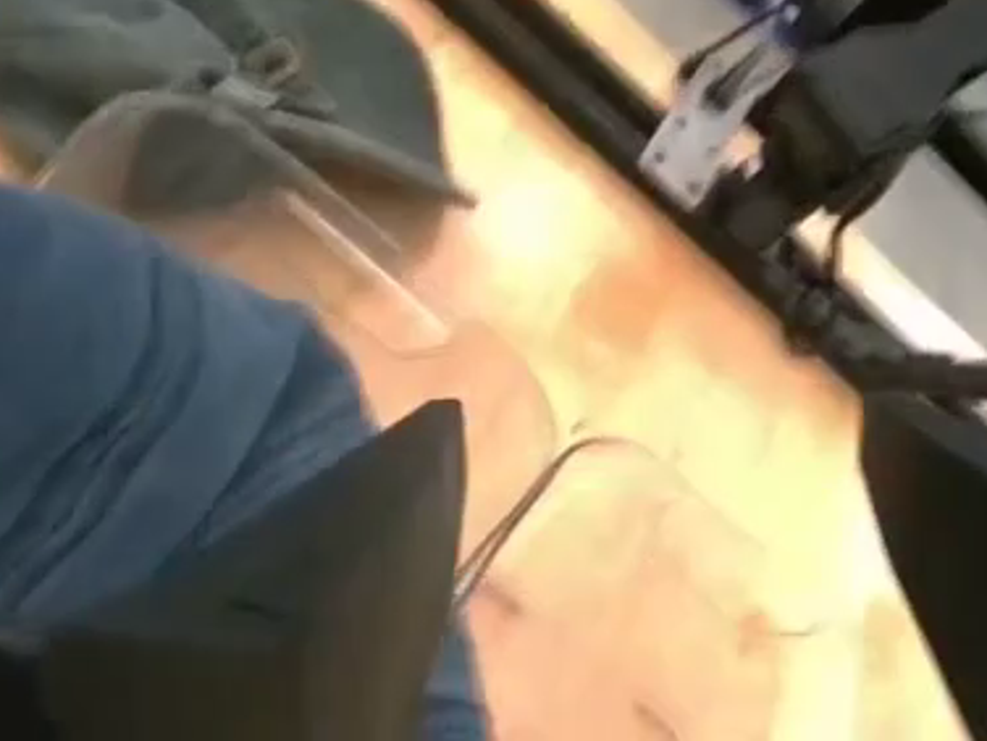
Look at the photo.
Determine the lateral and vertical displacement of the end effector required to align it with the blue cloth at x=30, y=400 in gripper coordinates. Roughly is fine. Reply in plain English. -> Move 113 mm left and 21 mm down.
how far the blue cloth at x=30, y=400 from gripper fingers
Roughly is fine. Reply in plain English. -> My estimate: 123 mm.
